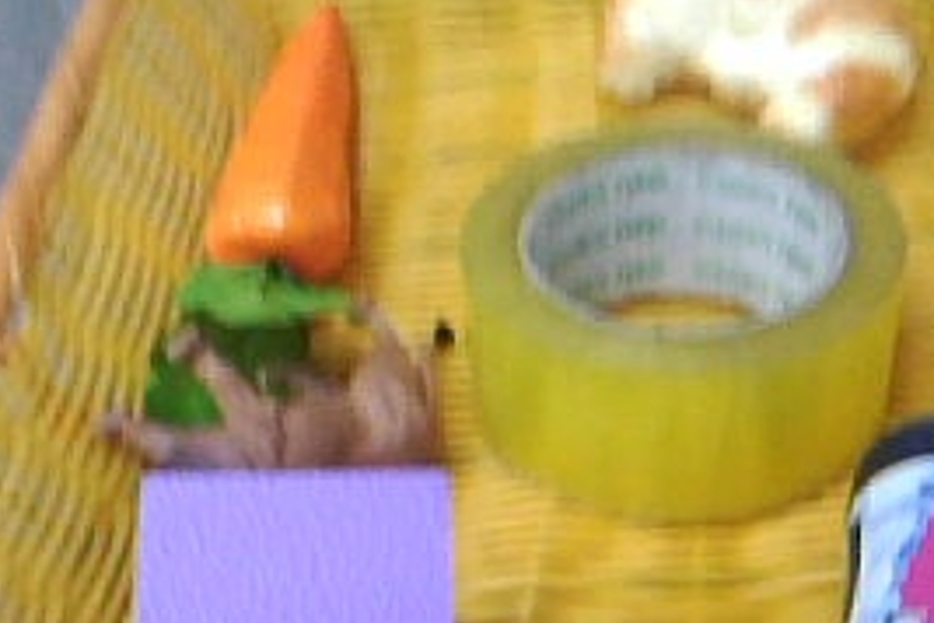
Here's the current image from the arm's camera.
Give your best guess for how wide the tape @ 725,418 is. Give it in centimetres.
Somewhere near 10.0 cm.
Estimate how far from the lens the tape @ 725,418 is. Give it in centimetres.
Roughly 39.7 cm.
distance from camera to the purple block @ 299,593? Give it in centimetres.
Approximately 32.2 cm.
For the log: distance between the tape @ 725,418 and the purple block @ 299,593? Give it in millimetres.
Best guess: 125 mm.
